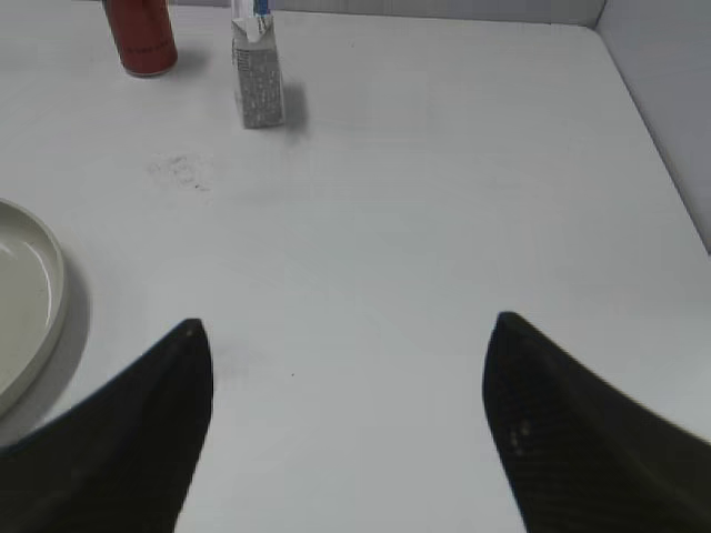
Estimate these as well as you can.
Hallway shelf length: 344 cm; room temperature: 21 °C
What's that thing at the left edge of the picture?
It's a pale, round, shallow dish or plate, only partly in view.
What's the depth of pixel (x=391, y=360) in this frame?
around 0.388 m
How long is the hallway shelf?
344 cm
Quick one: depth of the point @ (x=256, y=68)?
around 0.491 m
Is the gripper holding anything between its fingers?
No, there's nothing between its fingers.
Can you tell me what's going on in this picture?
Two dark gripper fingers reach over a mostly empty white tabletop, with a red cylindrical object and a small carton-like item near the far edge and part of a pale round dish on the left.
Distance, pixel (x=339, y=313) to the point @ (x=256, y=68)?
around 0.239 m
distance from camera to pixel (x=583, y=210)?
around 0.490 m
